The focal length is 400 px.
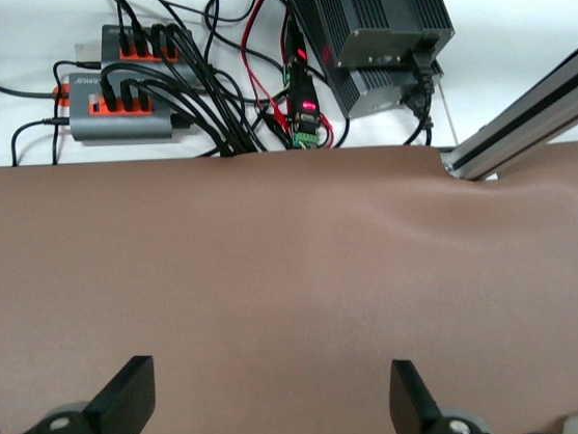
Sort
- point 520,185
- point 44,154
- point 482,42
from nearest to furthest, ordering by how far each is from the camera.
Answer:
1. point 44,154
2. point 520,185
3. point 482,42

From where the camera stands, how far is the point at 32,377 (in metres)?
0.331

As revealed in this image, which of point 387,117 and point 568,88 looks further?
point 387,117

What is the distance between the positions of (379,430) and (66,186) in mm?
381

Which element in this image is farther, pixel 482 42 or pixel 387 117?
pixel 482 42

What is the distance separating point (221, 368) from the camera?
0.365 meters

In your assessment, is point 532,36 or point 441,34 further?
point 532,36

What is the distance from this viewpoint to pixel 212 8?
50.9 cm

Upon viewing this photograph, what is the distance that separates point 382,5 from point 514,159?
216 mm

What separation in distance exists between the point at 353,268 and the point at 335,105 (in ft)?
0.688

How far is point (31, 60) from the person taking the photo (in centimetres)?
43.5

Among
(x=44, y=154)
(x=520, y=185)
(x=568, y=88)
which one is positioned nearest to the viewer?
(x=568, y=88)

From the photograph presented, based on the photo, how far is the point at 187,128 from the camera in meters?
0.432

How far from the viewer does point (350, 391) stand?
15.08 inches

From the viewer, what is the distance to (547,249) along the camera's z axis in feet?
1.581

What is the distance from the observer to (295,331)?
0.390 meters

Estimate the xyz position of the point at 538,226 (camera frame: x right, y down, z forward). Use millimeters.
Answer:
(309, 12, 488)

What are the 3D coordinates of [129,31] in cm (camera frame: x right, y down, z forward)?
(-17.1, -19.8, 43.8)

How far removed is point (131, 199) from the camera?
399 mm

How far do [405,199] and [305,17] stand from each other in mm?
255

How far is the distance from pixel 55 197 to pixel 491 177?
0.486 metres

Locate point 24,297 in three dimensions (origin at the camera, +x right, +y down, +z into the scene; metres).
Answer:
(-0.230, 0.070, 0.350)

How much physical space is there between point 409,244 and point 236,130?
227 millimetres
